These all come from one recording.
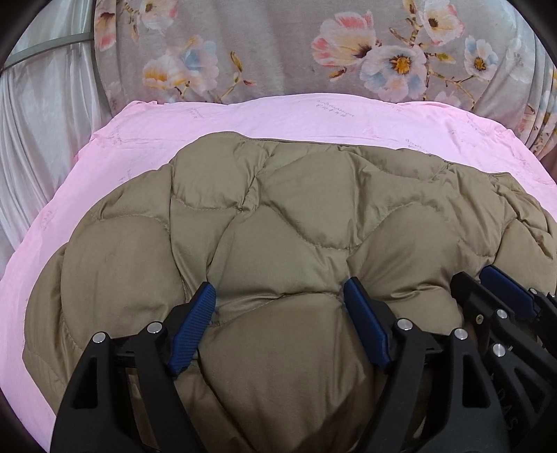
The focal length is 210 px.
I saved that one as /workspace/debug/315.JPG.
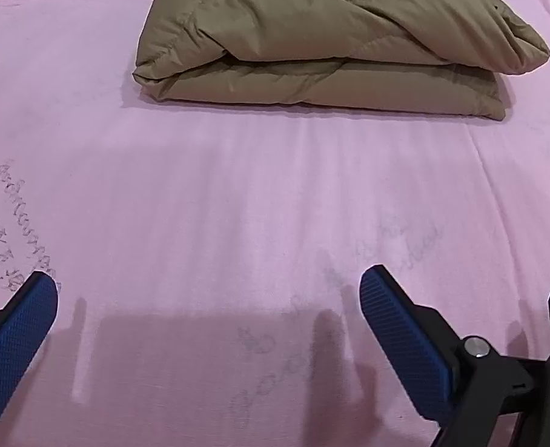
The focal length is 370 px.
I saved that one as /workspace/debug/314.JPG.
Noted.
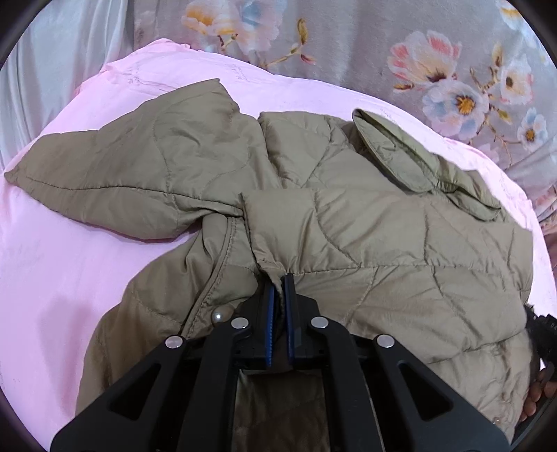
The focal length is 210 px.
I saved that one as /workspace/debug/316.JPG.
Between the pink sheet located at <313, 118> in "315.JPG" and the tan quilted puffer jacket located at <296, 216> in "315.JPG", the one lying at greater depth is the pink sheet.
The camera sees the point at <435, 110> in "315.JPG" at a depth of 441mm.
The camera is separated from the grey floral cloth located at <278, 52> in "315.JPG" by 433mm.
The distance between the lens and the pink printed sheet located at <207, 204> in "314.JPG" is 163mm.
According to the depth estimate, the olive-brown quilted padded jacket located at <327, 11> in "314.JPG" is 168mm from the camera.
